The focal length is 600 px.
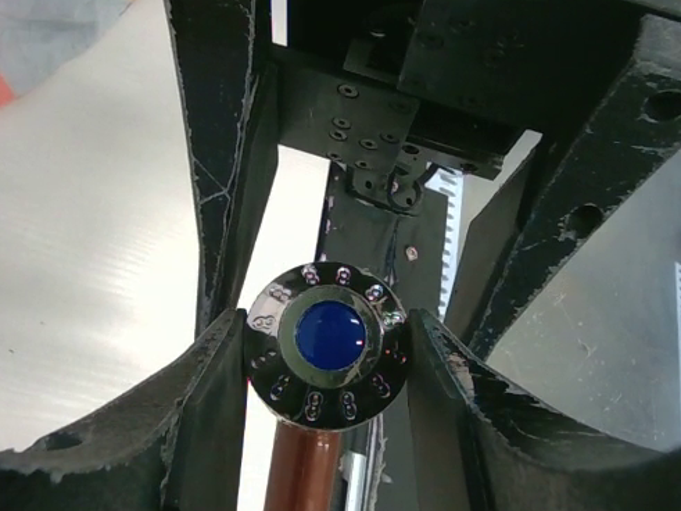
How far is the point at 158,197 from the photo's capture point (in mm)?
377

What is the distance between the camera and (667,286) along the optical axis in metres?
0.675

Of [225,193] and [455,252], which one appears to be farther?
[455,252]

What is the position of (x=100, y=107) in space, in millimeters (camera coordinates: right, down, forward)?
(-148, -91, 366)

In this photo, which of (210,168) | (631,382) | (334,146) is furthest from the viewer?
(631,382)

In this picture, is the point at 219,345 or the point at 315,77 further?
the point at 315,77

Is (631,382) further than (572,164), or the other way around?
(631,382)

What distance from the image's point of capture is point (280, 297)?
0.132 metres

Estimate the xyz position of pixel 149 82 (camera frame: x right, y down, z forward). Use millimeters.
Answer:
(-125, -113, 386)

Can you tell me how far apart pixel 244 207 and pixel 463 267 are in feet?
0.226

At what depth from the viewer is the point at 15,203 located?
0.331 metres

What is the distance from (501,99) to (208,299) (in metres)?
0.092

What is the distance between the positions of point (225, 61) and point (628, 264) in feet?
2.016

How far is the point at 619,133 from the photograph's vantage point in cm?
12.1

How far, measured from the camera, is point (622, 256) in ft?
2.096

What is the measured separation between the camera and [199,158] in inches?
5.73

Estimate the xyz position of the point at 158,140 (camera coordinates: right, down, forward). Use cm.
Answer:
(-11.7, -7.4, 38.3)

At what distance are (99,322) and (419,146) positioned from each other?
0.775 feet

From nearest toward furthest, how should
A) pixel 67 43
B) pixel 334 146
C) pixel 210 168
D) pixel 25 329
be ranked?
pixel 210 168, pixel 334 146, pixel 25 329, pixel 67 43

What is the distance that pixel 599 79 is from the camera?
0.426ft

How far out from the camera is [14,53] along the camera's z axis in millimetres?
334

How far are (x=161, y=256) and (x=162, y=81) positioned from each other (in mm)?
118

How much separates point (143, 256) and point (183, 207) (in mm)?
41
